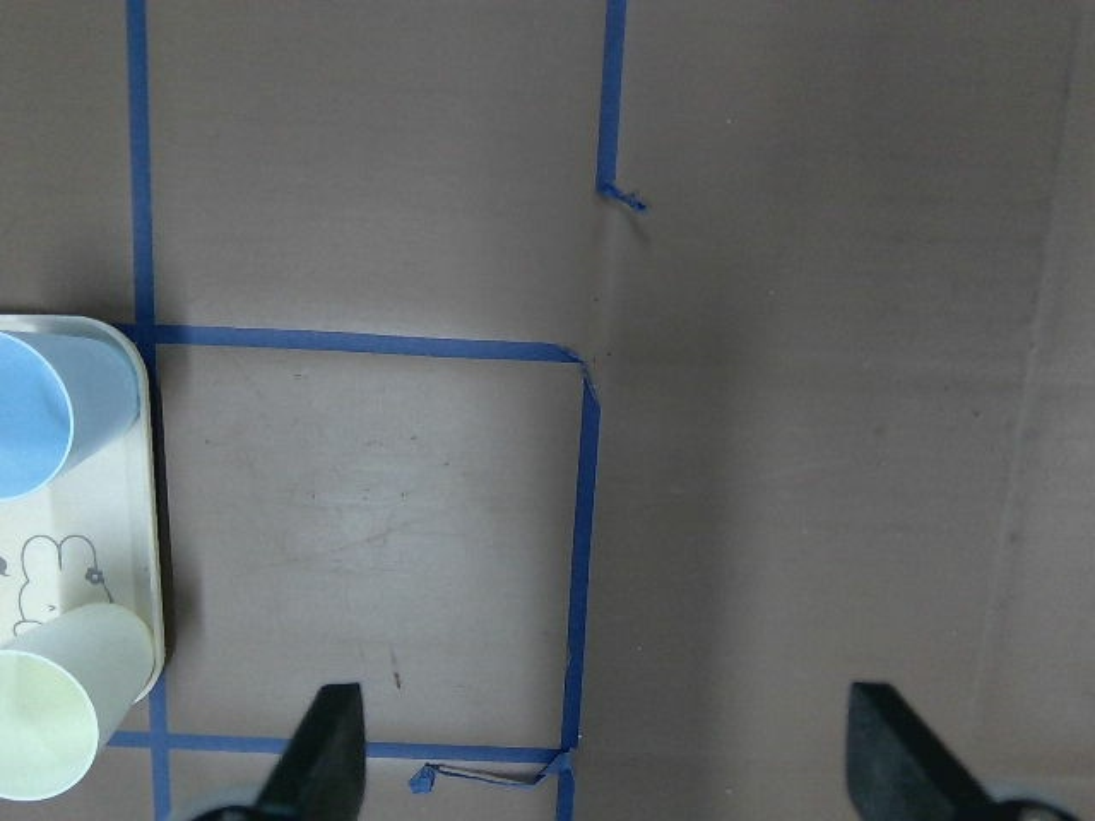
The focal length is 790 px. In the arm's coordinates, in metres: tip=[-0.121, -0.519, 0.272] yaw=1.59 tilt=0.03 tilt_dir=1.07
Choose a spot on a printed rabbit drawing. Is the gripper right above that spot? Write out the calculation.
Printed rabbit drawing: at (62, 577)
Going straight down, the gripper lands at: (566, 453)
Error right in the image ≈ -0.287 m
Error up in the image ≈ -0.064 m
Image right, in the arm's axes = (cos(yaw), sin(yaw)) = (cos(1.59), sin(1.59)) = (-0.019, 1.000)
Image up, in the arm's axes = (-sin(yaw), cos(yaw)) = (-1.000, -0.019)
Move = error right * image right + error up * image up = -0.287 * (-0.019, 1.000) + (-0.064) * (-1.000, -0.019) = (0.069, -0.286) m
Target = tip + move = (-0.121, -0.519) + (0.069, -0.286) = (-0.052, -0.805) m
Distance to move = sqrt(0.069^2 + (-0.286)^2) = 0.294 m
Lined up (within 0.02 m)? 0.294 >= 0.02, so no
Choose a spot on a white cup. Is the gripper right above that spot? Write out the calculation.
White cup: at (74, 674)
Going straight down, the gripper lands at: (566, 453)
Error right in the image ≈ -0.236 m
Error up in the image ≈ -0.085 m
Image right, in the arm's axes = (cos(yaw), sin(yaw)) = (cos(1.59), sin(1.59)) = (-0.019, 1.000)
Image up, in the arm's axes = (-sin(yaw), cos(yaw)) = (-1.000, -0.019)
Move = error right * image right + error up * image up = -0.236 * (-0.019, 1.000) + (-0.085) * (-1.000, -0.019) = (0.089, -0.234) m
Target = tip + move = (-0.121, -0.519) + (0.089, -0.234) = (-0.032, -0.753) m
Distance to move = sqrt(0.089^2 + (-0.234)^2) = 0.250 m
Lined up (within 0.02 m)? 0.250 >= 0.02, so no
